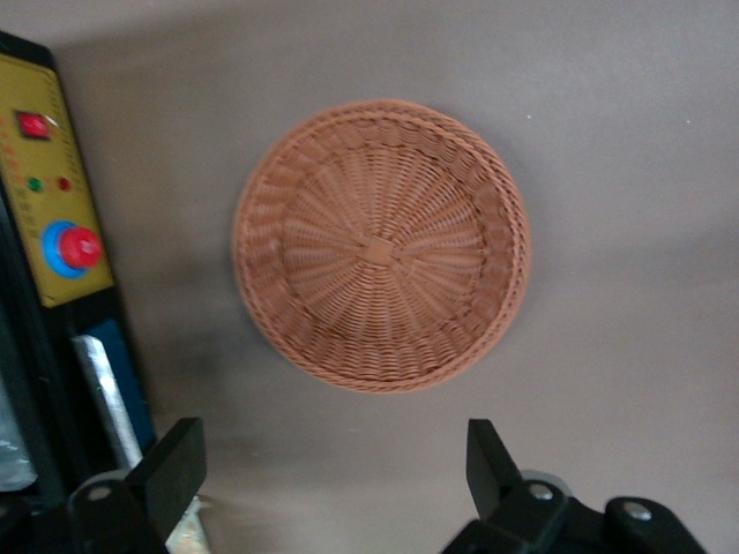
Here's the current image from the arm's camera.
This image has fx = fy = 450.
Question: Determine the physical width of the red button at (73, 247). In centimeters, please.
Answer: 4.3 cm

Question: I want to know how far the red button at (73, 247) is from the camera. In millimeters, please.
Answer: 446 mm

